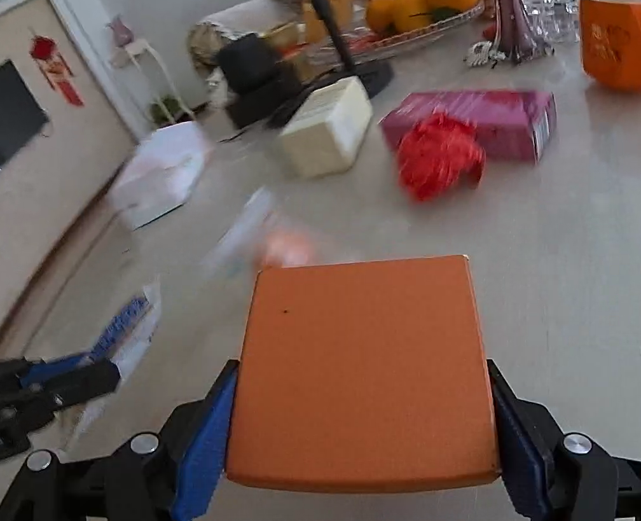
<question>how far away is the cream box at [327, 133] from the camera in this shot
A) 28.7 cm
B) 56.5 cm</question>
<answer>A)</answer>
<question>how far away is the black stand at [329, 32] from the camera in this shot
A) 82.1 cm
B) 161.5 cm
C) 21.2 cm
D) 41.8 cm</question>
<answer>D)</answer>
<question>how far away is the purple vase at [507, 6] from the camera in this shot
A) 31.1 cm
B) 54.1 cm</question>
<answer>A)</answer>
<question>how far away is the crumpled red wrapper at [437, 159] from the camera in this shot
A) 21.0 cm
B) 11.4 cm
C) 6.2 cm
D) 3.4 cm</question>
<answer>A)</answer>
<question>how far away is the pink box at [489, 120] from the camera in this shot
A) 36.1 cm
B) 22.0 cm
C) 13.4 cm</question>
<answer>B)</answer>
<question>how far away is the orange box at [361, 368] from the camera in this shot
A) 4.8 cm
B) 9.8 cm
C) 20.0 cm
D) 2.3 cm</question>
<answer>B)</answer>
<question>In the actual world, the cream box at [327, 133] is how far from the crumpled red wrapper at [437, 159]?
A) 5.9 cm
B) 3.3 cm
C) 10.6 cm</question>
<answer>C)</answer>
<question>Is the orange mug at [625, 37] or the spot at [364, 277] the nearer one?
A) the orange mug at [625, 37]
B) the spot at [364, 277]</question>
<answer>B)</answer>
